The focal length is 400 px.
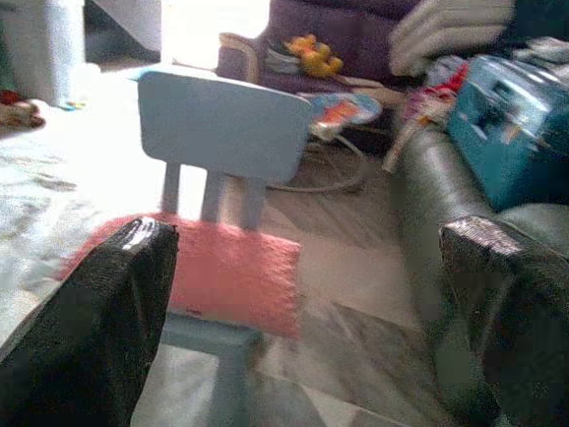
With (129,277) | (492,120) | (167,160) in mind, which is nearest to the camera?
(129,277)

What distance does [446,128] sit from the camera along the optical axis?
4.428 ft

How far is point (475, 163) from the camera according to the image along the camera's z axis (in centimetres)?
106.2

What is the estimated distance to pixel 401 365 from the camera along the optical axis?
1038 mm

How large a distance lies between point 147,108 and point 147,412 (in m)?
0.630

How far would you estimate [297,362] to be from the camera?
100.1 centimetres

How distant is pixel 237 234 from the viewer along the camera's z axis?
2.679ft

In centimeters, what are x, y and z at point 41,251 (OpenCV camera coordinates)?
(-71.5, 11.2, 117.5)

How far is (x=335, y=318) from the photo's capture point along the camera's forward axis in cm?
114.4

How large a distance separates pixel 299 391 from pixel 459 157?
77.2cm

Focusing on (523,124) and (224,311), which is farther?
(523,124)

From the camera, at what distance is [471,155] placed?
1.103 meters

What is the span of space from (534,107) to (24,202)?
1515 millimetres

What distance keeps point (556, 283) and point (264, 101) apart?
29.31 inches

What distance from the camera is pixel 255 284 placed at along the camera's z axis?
715 mm

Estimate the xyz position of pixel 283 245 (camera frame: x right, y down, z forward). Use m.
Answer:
(-0.003, 0.066, 0.834)

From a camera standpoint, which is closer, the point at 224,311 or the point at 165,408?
the point at 224,311

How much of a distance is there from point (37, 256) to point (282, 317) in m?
0.857

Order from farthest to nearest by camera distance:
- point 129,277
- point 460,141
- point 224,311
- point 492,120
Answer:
point 460,141 > point 492,120 > point 224,311 > point 129,277

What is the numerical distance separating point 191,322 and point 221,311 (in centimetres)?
6.0

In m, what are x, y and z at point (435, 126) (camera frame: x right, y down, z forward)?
(0.524, -0.303, 1.389)

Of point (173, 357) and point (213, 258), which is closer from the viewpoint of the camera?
point (213, 258)

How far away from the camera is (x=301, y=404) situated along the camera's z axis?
914 millimetres
